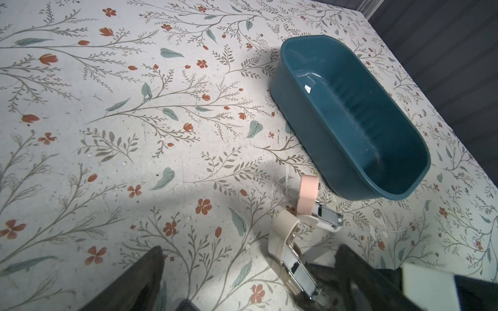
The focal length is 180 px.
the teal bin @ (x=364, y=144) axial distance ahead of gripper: 22cm
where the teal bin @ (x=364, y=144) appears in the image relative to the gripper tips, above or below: above
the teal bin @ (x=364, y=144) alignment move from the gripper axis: right by 21cm, then down by 4cm
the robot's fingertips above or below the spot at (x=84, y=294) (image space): above
